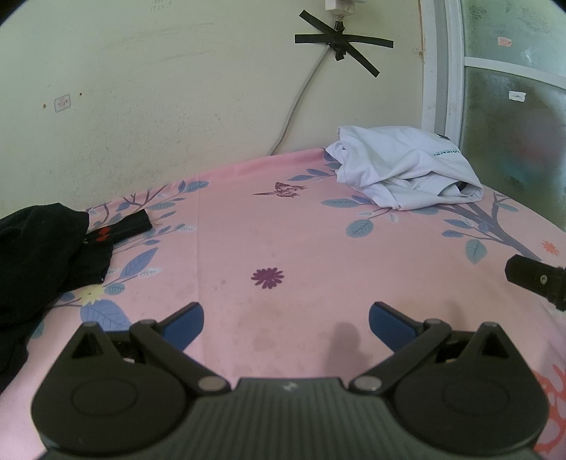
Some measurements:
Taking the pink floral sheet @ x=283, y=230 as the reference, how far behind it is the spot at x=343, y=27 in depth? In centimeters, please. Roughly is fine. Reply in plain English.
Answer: That's about 10 cm.
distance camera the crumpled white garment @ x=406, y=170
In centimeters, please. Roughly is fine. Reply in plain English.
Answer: Somewhere near 33 cm.
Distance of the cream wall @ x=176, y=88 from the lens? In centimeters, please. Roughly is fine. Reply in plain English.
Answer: 37 cm.
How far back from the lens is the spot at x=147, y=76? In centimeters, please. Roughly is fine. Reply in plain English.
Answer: Depth: 33 cm.
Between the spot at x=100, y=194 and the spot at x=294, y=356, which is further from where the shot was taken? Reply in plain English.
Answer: The spot at x=100, y=194, by depth.
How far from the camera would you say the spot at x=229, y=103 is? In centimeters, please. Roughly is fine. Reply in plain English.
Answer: Looks like 42 cm.
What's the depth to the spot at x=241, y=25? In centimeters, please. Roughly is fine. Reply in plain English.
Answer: The spot at x=241, y=25 sits about 34 cm away.
